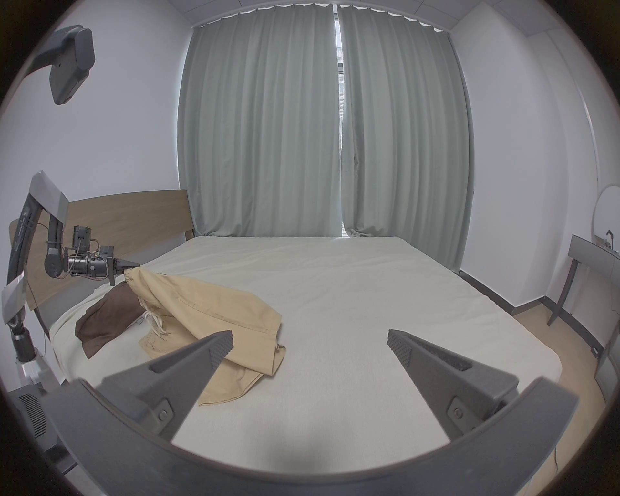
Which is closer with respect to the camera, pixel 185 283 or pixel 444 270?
pixel 185 283

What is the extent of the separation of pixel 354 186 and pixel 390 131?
561 mm

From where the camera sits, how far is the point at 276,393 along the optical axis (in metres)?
0.27

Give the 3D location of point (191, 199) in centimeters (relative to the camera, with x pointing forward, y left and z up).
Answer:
(134.9, 112.7, 46.9)

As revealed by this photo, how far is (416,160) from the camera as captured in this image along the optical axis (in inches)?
47.26

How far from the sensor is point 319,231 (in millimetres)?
1485

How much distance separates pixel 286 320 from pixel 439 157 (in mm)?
1733

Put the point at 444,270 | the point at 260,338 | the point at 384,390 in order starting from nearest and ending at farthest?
the point at 384,390
the point at 260,338
the point at 444,270

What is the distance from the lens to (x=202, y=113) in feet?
3.59

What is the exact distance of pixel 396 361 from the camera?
32.7 centimetres

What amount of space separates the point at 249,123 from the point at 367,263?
4.721 feet

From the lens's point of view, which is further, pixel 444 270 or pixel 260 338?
pixel 444 270

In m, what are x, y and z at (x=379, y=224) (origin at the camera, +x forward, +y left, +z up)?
(1.424, -0.623, 0.212)

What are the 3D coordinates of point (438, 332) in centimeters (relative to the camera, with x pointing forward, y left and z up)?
(39.1, -38.1, -24.9)

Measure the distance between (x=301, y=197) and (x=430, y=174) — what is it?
1.17m

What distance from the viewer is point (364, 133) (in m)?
1.15

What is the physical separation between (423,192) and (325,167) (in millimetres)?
903

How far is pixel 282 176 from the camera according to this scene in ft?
4.30

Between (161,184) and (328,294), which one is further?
(161,184)

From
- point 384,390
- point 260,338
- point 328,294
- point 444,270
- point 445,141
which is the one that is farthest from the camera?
point 445,141

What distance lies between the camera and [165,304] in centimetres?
34.4

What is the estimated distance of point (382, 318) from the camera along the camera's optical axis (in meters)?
0.48

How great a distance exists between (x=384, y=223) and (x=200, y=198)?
1.73 m
